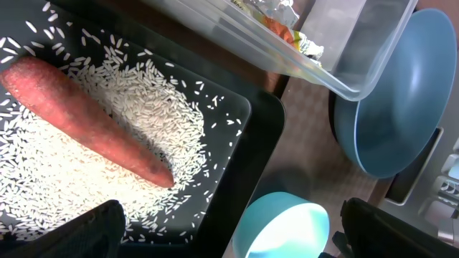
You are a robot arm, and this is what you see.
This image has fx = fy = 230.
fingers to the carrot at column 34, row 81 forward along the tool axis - 0.053 m
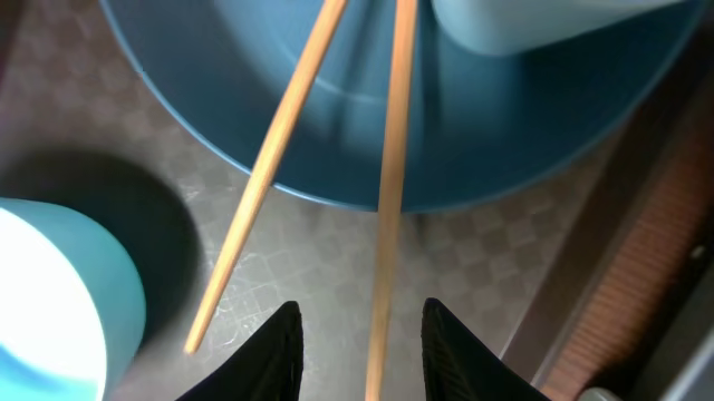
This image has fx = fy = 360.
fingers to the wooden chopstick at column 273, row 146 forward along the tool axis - 0.040 m
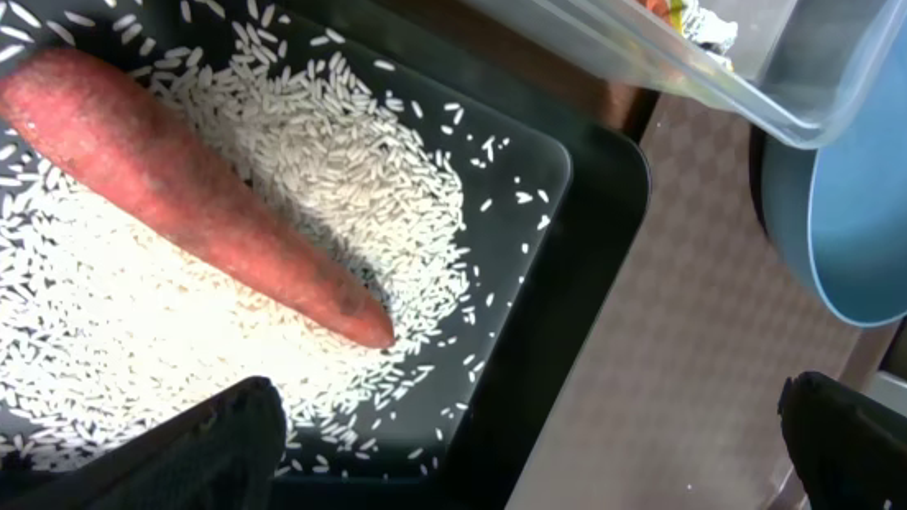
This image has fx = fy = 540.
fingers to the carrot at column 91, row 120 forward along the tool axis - 0.052 m
